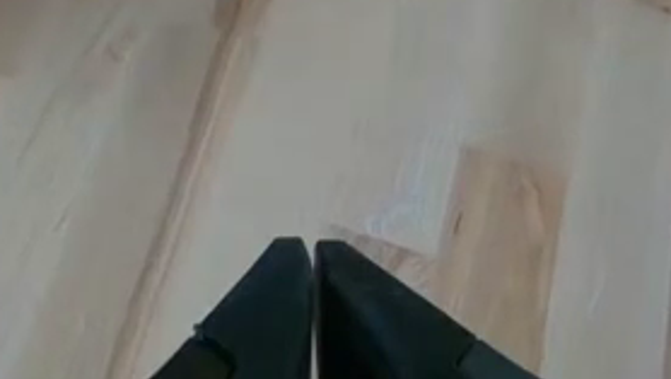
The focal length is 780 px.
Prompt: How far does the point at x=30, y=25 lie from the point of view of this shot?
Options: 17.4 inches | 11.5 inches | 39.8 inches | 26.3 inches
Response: 11.5 inches

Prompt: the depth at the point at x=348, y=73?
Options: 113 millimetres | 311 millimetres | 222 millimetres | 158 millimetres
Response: 311 millimetres

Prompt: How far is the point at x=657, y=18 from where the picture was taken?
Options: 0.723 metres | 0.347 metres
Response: 0.347 metres

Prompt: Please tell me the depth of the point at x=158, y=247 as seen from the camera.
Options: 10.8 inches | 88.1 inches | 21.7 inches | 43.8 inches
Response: 10.8 inches

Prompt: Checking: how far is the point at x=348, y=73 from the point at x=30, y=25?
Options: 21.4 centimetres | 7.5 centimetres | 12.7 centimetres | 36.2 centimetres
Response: 12.7 centimetres

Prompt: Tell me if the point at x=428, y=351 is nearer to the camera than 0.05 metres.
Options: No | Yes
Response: No

